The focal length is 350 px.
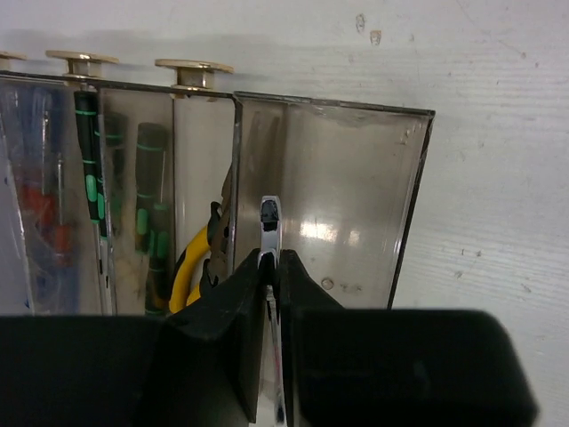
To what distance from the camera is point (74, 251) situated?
274mm

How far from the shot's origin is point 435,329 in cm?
3.3

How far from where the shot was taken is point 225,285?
0.101 meters

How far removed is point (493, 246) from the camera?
7.02 inches

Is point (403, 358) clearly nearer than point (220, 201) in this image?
Yes

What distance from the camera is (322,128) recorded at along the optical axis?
19.1 centimetres

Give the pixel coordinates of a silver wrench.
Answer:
(269, 218)

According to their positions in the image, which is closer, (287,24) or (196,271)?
(287,24)

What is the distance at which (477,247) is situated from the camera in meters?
0.181

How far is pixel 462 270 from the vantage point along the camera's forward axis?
0.614 ft

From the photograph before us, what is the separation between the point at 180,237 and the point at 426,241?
0.163 metres

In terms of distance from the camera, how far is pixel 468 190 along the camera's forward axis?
176mm

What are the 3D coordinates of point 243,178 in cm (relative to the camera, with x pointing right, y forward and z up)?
(-2.5, 19.6, 2.3)

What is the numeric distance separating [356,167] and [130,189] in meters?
0.166

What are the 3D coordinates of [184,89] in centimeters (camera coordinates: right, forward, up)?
(-5.2, 17.5, 6.5)

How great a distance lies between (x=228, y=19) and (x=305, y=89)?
61 millimetres

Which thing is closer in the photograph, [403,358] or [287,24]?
[403,358]

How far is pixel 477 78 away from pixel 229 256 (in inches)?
6.05
